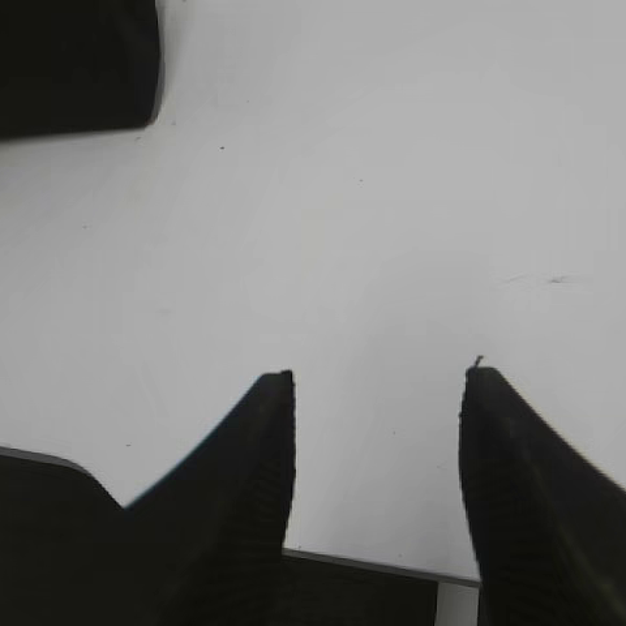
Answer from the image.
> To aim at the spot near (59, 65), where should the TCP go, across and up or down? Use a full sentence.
For the TCP to aim directly at the spot near (59, 65), the required in-plane correction is 6.9 inches to the left and 1.5 inches up.
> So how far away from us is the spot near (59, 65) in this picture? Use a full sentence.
The distance from the camera to the spot near (59, 65) is 14.3 inches.
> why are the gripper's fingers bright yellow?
they're not yellow, they're black
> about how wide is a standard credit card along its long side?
about 8.6 cm
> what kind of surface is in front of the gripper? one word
table
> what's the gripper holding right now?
it isn't holding anything, the space between its fingers is empty.
